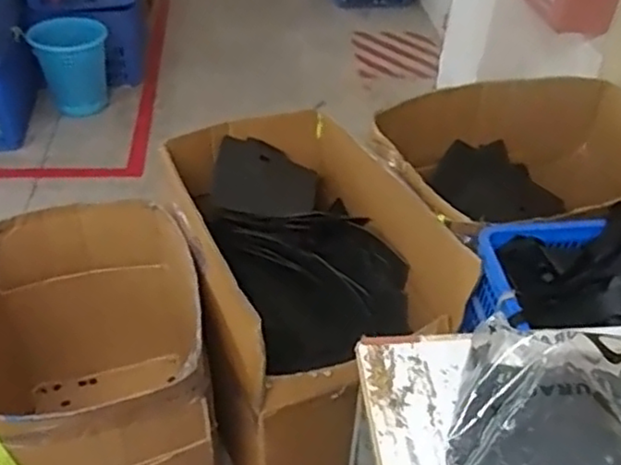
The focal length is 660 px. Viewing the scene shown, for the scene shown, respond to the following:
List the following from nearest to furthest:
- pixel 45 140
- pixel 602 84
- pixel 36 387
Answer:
pixel 36 387 < pixel 602 84 < pixel 45 140

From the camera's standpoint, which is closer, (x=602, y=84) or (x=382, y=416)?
(x=382, y=416)

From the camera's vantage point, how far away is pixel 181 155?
1367 mm

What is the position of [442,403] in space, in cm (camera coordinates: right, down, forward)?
(13.9, 18.2, 68.1)

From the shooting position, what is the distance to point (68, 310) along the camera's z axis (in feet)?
4.625

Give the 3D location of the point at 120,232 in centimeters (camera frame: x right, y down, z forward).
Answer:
(-39.0, 0.6, 135.9)

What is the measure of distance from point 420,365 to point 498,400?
0.114 metres

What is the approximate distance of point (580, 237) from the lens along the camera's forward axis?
1.167m

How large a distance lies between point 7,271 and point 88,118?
1.361 meters

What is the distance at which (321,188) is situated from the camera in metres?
1.513

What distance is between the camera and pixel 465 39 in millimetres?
2384

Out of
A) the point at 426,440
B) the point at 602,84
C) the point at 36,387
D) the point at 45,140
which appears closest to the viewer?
the point at 426,440

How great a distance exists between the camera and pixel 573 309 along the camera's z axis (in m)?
1.166

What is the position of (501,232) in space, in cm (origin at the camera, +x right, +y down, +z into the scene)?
(32.5, 0.5, 113.3)

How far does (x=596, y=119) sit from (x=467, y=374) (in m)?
1.206

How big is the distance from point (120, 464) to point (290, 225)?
586 mm

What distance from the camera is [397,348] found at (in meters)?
0.735

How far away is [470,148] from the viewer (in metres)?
1.643

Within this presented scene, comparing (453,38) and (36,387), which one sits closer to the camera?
(36,387)

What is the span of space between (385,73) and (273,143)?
1.372m

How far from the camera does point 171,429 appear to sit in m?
1.031

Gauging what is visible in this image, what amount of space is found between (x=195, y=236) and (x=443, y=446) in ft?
2.238

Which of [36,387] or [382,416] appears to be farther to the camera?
[36,387]
